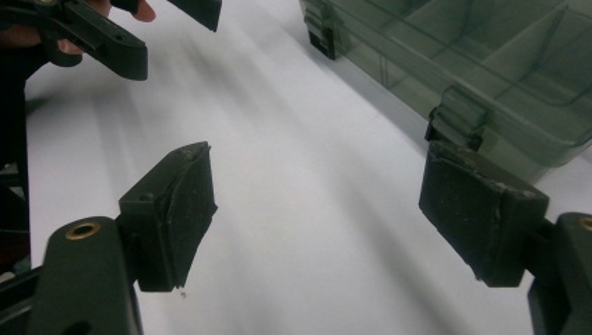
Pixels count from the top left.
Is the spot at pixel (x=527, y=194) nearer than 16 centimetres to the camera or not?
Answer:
yes
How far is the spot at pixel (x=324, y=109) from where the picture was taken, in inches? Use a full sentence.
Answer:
Along the camera's viewing axis, the spot at pixel (x=324, y=109) is 7.9 inches out.
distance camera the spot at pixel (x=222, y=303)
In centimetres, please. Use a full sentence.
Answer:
The spot at pixel (x=222, y=303) appears at a camera distance of 15.7 centimetres.
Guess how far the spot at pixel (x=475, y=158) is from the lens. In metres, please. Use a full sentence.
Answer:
The z-distance from the camera to the spot at pixel (x=475, y=158) is 0.085 metres.
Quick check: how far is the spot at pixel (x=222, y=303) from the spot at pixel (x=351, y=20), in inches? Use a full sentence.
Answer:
The spot at pixel (x=222, y=303) and the spot at pixel (x=351, y=20) are 6.8 inches apart.
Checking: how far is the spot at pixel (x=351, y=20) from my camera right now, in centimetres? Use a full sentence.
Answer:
The camera sees the spot at pixel (x=351, y=20) at a depth of 17.4 centimetres.
